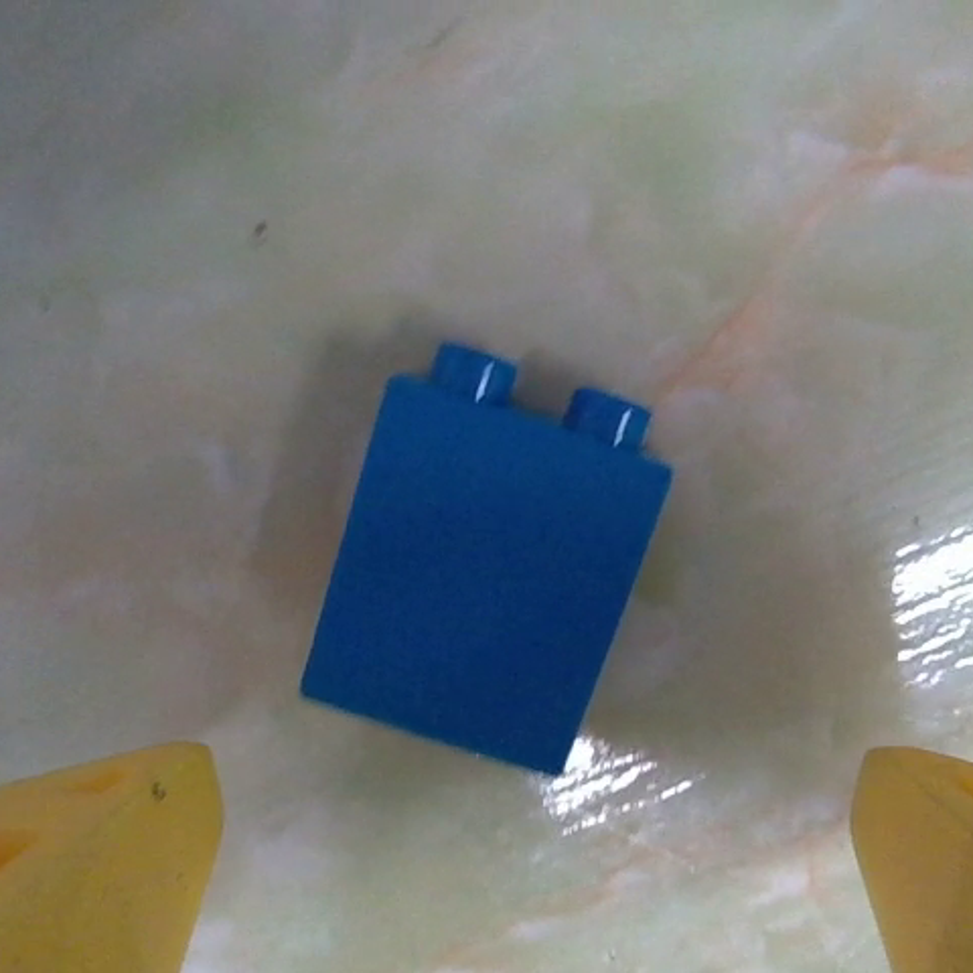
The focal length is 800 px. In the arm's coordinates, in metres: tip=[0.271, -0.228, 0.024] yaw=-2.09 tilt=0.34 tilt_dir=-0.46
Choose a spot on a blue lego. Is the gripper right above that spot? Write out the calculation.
Blue lego: at (487, 566)
Where the gripper would land: (534, 734)
Offset right in the image ≈ -0.006 m
Offset up in the image ≈ 0.022 m
Image right, in the arm's axes = (cos(yaw), sin(yaw)) = (cos(-2.09), sin(-2.09)) = (-0.496, -0.868)
Image up, in the arm's axes = (-sin(yaw), cos(yaw)) = (0.868, -0.496)
Move = offset right × image right + offset up × image up = -0.006 × (-0.496, -0.868) + 0.022 × (0.868, -0.496) = (0.022, -0.006) m
Goal = tip + move = (0.271, -0.228) + (0.022, -0.006) = (0.293, -0.234) m
Length of the move = √(0.022² + (-0.006)²) = 0.023 m
Lined up (within 0.02 m)? 0.023 ≥ 0.02, so no
